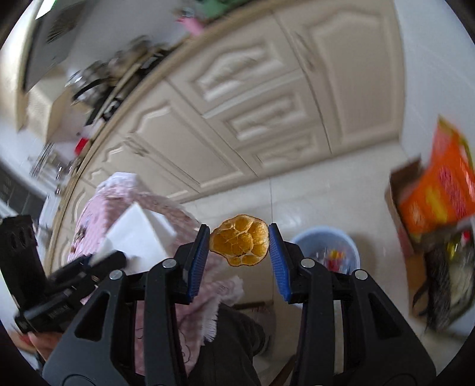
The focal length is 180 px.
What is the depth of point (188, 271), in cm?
7.7
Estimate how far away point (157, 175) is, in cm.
101.7
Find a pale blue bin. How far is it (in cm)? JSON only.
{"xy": [327, 248], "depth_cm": 62.4}
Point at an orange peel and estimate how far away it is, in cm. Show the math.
Location: (239, 244)
Edges: (238, 214), (240, 266)
Apparent span = √((240 − 238)² + (266 − 214)²) = 52 px
Actual span ≈ 3.7 cm
Distance from the camera = focal length × actual span ÷ apparent span = 180 × 3.7 ÷ 52 = 12.8 cm
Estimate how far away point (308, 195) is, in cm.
85.9
